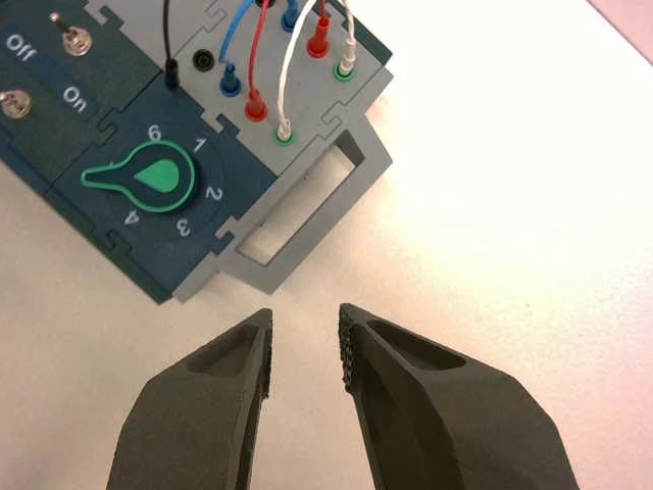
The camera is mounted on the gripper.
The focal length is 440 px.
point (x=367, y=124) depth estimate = 11 in
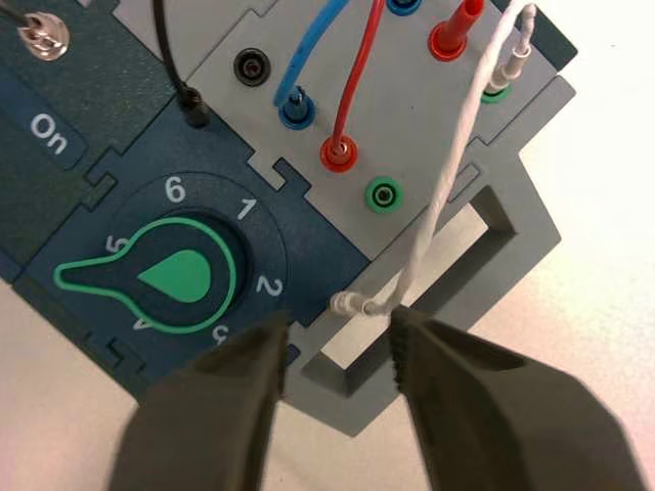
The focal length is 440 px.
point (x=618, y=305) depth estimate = 10 in
